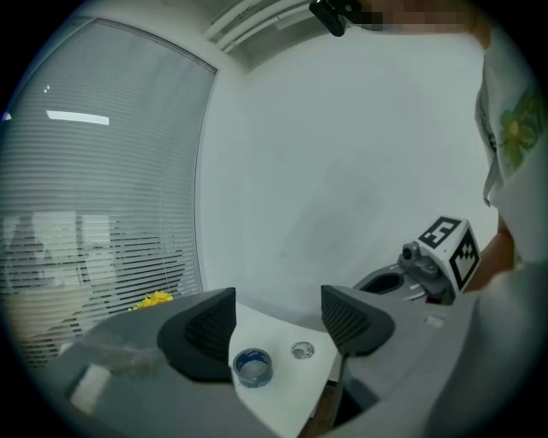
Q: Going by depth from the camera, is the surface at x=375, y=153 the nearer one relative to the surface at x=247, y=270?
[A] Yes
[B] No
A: [A]
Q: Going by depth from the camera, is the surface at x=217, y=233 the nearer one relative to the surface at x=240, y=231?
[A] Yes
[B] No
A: [A]
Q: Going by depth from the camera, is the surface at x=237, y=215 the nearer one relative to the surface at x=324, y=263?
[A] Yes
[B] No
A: [B]
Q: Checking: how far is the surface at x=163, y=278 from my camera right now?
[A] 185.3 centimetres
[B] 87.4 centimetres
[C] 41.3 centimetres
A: [C]
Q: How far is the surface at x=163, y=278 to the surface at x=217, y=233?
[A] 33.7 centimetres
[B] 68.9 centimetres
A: [A]
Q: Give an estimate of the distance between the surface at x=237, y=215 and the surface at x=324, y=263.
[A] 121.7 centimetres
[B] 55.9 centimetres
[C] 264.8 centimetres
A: [B]
